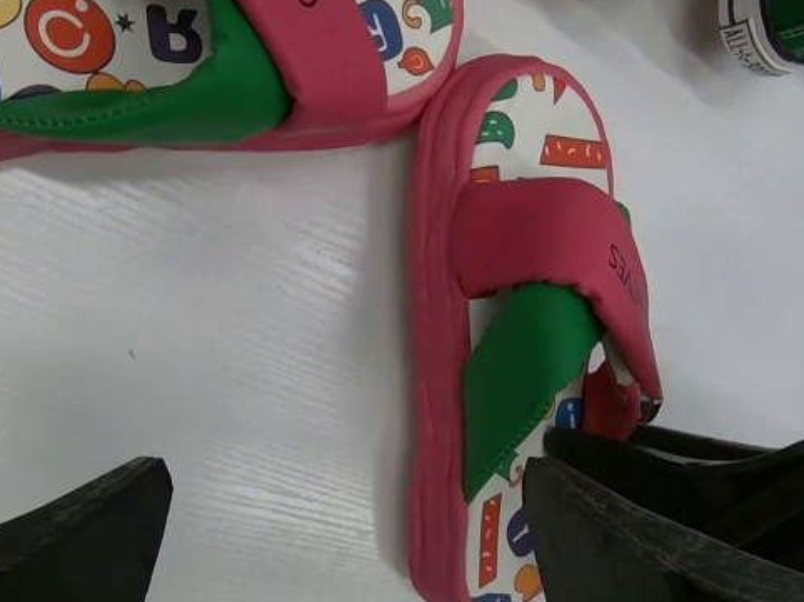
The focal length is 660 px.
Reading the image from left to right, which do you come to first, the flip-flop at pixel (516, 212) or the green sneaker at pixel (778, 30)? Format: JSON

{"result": "the flip-flop"}

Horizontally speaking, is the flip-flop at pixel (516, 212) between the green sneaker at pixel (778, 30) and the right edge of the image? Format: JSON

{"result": "no"}

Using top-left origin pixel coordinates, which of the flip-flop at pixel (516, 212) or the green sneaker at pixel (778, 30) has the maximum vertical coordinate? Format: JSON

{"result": "the flip-flop"}

